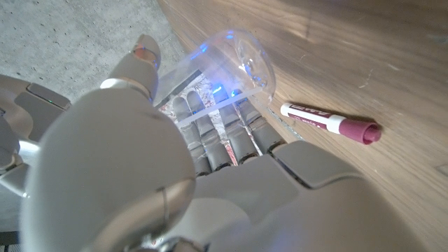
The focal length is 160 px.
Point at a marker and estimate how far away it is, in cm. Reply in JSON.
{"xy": [362, 131], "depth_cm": 13.2}
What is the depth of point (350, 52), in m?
0.116
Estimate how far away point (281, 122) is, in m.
0.314
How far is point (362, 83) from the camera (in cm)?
12.3
